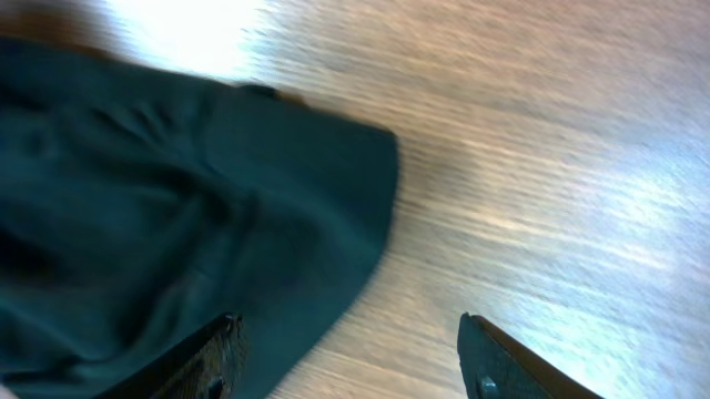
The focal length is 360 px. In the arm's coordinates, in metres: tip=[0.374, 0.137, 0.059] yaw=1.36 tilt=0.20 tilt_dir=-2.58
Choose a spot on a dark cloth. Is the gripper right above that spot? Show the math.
Dark cloth: at (195, 194)
Going straight down, the gripper lands at: (373, 234)
Gap right in the image ≈ -0.086 m
Gap up in the image ≈ 0.013 m
Image right, in the arm's axes = (cos(yaw), sin(yaw)) = (cos(1.36), sin(1.36)) = (0.209, 0.978)
Image up, in the arm's axes = (-sin(yaw), cos(yaw)) = (-0.978, 0.209)
Move = gap right × image right + gap up × image up = -0.086 × (0.209, 0.978) + 0.013 × (-0.978, 0.209) = (-0.031, -0.081) m
New position = tip + move = (0.374, 0.137) + (-0.031, -0.081) = (0.343, 0.056) m
Distance to move = √((-0.031)² + (-0.081)²) = 0.087 m
Lined up (within 0.02 m)? 0.087 ≥ 0.02, so no
